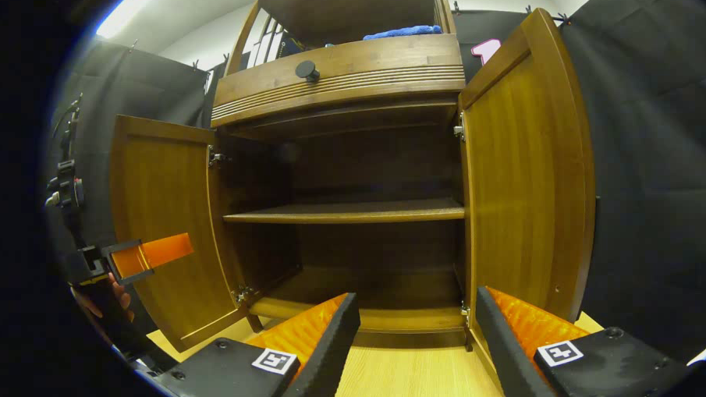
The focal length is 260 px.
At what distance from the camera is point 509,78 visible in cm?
17.7

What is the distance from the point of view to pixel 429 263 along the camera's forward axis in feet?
2.53

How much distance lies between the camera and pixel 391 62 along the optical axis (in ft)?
1.29

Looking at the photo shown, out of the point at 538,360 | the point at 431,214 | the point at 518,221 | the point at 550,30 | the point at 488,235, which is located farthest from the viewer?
the point at 431,214

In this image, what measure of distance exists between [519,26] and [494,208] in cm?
23.8

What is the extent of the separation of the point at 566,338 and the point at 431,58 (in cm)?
48.3

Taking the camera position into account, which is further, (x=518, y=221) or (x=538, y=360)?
(x=518, y=221)

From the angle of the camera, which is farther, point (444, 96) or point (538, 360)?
point (444, 96)

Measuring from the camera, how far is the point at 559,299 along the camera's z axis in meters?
0.12

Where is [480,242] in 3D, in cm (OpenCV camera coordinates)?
(18.9, 8.0, 33.7)

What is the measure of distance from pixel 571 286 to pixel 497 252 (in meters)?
0.16

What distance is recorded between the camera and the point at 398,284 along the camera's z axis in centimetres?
70.2

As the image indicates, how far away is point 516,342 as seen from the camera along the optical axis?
0.231 feet

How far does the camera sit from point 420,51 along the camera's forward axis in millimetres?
378

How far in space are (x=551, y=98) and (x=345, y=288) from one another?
714mm

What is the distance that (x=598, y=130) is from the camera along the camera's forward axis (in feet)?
1.97

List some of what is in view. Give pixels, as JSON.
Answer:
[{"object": "pale table", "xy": [415, 393]}]

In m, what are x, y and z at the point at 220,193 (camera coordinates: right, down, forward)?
(-0.318, -0.010, 0.534)
